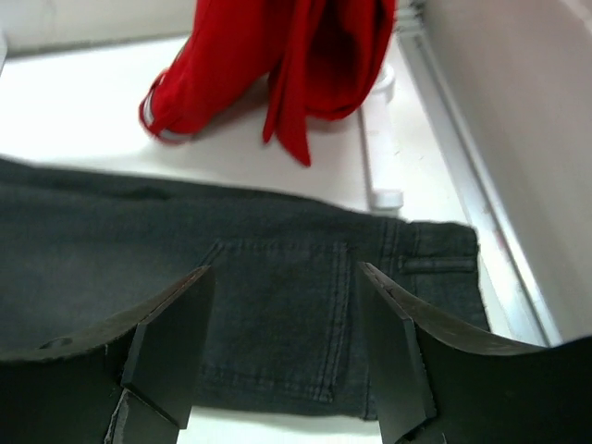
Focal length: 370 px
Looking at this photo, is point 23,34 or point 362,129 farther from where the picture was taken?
point 23,34

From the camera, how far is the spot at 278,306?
approx. 0.297 meters

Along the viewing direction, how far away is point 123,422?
approx. 0.073 meters

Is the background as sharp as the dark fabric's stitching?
No, the background is blurrier.

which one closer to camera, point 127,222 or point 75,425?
point 75,425

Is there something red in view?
Yes, red fabric at the top.

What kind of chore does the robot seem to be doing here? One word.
Laundry

